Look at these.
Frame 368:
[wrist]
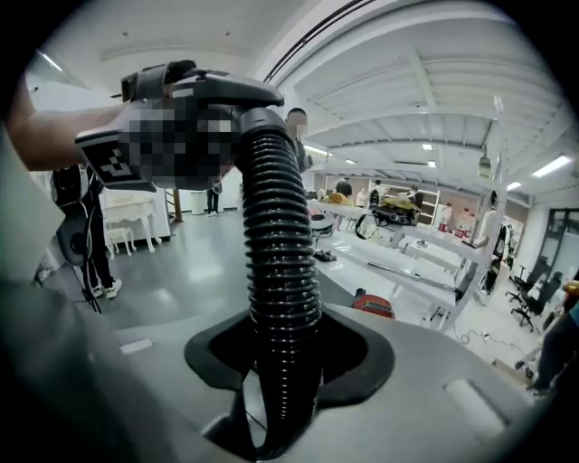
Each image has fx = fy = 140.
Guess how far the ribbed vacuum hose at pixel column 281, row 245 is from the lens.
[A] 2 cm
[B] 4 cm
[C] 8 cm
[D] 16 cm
C
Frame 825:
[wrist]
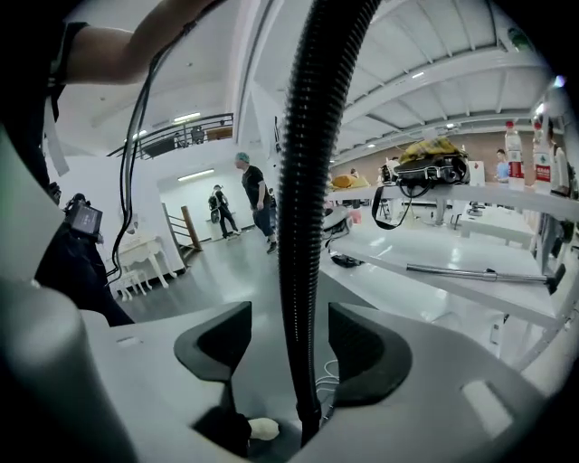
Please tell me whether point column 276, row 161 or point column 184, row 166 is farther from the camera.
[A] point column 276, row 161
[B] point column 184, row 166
B
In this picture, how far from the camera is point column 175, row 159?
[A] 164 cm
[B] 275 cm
B
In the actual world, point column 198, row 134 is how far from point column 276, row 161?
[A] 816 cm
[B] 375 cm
B
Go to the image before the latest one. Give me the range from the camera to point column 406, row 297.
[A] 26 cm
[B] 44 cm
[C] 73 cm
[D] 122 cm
D
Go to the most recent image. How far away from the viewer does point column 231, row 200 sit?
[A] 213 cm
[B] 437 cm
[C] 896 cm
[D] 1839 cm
B
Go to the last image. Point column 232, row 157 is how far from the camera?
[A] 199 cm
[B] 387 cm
B
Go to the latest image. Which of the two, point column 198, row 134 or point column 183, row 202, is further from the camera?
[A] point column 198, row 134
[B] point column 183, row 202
B
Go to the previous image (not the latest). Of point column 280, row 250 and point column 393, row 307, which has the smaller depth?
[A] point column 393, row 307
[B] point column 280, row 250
B
